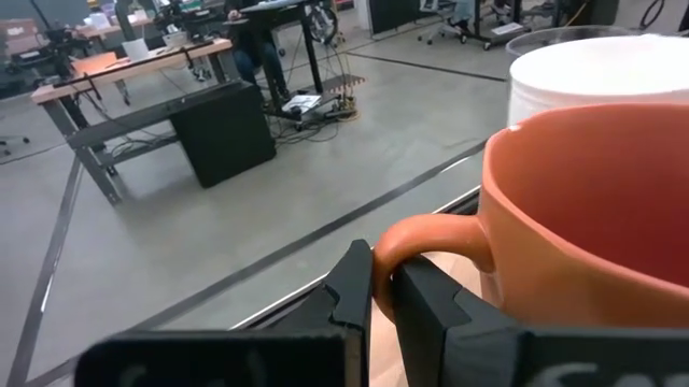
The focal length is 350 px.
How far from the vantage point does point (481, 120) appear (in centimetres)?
261.7

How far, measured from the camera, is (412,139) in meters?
2.56

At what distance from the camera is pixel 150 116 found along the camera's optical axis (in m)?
2.37

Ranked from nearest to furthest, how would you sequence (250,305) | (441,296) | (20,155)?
(441,296)
(250,305)
(20,155)

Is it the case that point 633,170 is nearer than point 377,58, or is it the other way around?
point 633,170

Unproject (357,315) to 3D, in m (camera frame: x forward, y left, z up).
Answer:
(0.062, -0.002, -0.021)

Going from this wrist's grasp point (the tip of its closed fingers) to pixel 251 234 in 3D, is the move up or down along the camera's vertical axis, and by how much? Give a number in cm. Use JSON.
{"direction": "down", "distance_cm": 19.8}

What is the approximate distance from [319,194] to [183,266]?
870 millimetres

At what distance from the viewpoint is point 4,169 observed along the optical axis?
3.54 metres

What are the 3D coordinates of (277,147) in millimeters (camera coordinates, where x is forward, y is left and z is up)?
(2842, 573, 398)

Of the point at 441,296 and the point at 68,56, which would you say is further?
the point at 68,56

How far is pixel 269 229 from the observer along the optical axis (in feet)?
6.51

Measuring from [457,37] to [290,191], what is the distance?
3.61m

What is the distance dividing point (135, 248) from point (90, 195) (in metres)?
1.07

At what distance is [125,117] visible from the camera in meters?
2.42

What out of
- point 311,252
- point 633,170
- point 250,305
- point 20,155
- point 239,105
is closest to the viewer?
point 633,170

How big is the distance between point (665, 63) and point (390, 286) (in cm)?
17.2

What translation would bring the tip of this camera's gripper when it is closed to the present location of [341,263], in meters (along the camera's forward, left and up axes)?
(-0.021, 0.012, 0.002)

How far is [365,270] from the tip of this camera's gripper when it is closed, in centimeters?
2.6

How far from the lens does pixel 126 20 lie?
2.43 m

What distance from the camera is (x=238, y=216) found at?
2148 mm

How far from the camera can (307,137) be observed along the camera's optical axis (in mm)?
2898

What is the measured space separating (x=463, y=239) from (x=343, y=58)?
4.72 meters

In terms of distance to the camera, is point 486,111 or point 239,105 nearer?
point 239,105

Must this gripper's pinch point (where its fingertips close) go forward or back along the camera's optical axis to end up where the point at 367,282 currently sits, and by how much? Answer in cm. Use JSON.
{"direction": "back", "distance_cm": 3.2}

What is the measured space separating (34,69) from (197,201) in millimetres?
1569

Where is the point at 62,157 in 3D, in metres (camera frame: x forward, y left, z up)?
(3.516, 2.902, 0.400)
